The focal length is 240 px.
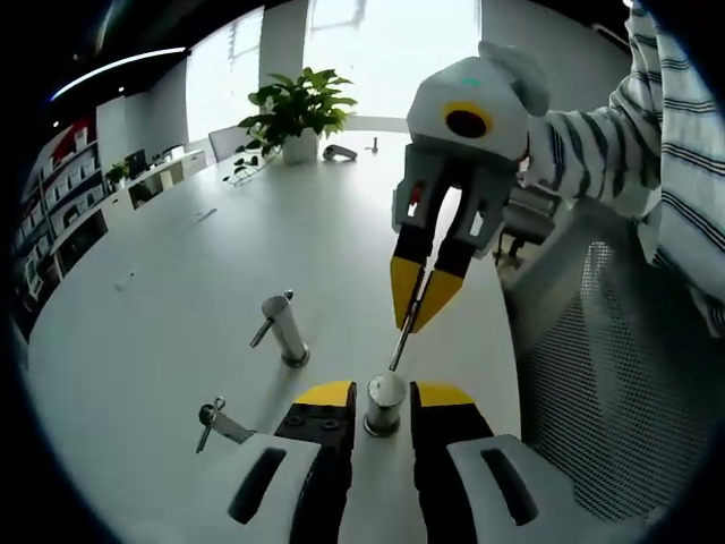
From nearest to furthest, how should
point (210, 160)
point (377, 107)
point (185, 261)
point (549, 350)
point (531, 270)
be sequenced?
point (549, 350) < point (531, 270) < point (185, 261) < point (377, 107) < point (210, 160)

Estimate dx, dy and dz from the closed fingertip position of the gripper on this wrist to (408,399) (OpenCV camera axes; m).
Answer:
(0.019, 0.037, 0.054)

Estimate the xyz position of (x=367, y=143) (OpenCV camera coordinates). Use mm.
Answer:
(-60, -696, 1110)

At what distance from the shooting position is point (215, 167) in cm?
86.5

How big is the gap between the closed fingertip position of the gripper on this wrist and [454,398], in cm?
4.0

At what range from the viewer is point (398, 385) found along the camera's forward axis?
0.114 m

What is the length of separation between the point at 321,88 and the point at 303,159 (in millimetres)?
270

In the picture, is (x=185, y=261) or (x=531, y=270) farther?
(x=185, y=261)

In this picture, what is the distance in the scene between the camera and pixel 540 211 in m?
1.377

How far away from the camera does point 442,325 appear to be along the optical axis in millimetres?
229

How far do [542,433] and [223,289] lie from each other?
0.377 meters

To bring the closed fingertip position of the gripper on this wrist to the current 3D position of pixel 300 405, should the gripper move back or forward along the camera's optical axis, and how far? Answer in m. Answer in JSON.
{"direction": "back", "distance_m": 0.035}

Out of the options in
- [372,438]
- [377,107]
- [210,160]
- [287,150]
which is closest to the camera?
[372,438]

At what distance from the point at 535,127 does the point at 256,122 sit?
2.559 feet

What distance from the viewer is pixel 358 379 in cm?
18.2

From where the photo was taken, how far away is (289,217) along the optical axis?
0.401 metres

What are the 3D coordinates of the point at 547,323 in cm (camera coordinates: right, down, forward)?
(18.8, 5.1, 21.7)

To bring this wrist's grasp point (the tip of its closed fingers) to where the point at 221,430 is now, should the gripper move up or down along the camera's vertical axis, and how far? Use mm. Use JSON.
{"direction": "down", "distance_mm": 27}

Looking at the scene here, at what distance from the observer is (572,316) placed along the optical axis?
190 millimetres

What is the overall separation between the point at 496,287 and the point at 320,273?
8.60 inches

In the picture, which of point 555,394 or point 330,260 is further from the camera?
point 330,260

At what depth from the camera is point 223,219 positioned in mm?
402

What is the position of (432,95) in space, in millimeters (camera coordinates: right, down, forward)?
(28, -96, 98)

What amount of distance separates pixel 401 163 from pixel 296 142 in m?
0.369

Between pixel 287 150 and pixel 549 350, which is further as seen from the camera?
pixel 287 150

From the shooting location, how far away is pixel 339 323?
0.743ft

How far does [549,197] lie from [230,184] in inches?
71.45
